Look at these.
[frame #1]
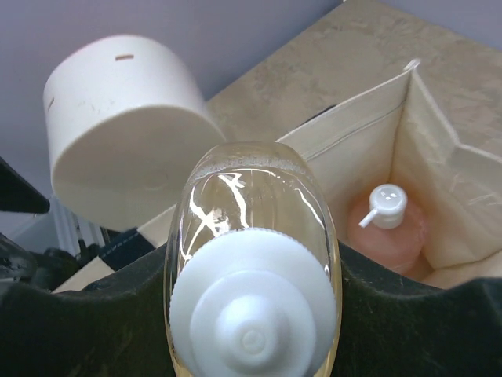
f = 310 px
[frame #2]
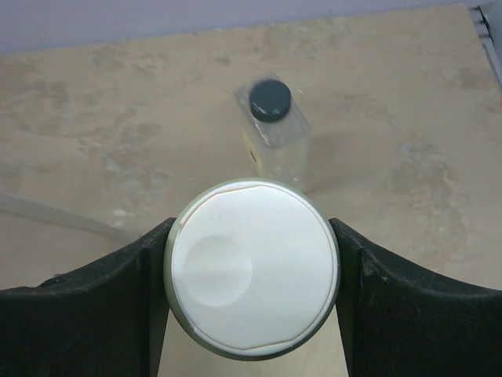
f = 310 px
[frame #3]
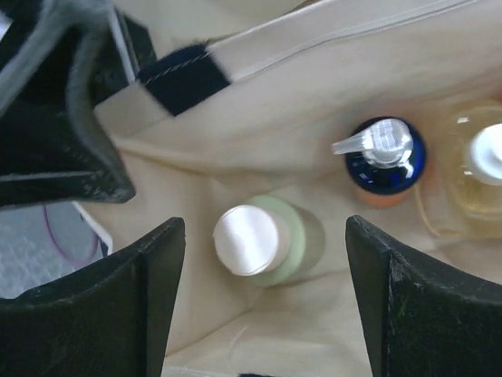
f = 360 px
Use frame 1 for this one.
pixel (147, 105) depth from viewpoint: 336 millimeters.
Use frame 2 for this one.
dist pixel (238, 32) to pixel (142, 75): 175 millimeters.
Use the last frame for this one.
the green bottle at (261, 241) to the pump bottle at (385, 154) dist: 95 millimeters.
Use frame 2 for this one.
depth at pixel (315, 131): 438 millimeters.
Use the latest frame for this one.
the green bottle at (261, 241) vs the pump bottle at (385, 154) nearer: The pump bottle.
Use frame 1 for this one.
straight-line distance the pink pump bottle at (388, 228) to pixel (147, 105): 278 millimeters.
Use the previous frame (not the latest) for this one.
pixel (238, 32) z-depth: 510 millimeters.
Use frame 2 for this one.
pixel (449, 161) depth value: 410 millimeters.
